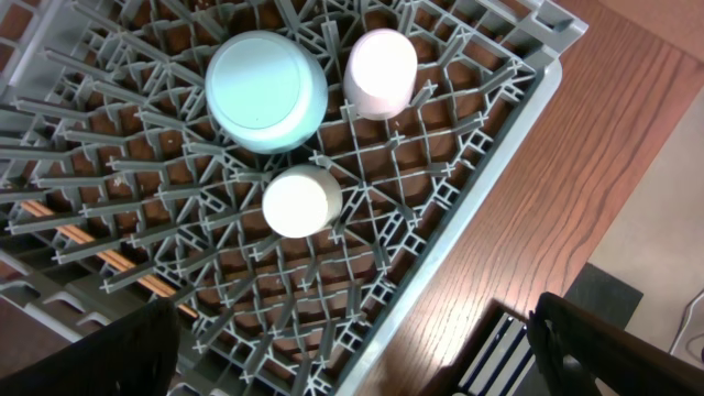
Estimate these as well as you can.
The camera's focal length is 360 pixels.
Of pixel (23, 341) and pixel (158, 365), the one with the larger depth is pixel (23, 341).
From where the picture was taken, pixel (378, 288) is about 41.0cm away.
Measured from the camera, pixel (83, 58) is 41.5cm away.
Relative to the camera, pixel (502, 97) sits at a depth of 39.5cm.
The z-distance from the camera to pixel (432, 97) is 40.1cm.
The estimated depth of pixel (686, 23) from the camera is 39.0cm.
